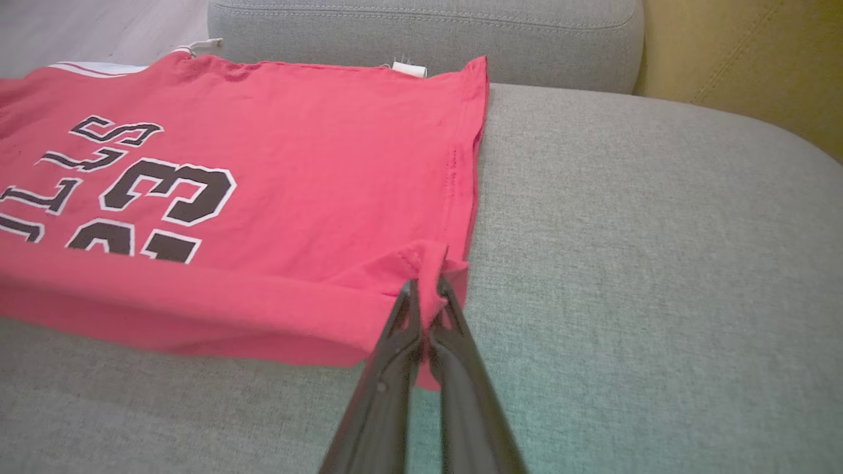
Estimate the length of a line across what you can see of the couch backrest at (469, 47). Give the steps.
Real span ≈ 50.1 cm
Opposite edges: (224, 47), (643, 47)
Span in pixels = 643 - 224 = 419 px
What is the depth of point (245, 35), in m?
0.385
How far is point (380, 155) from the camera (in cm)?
20.1
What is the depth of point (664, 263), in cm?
16.9
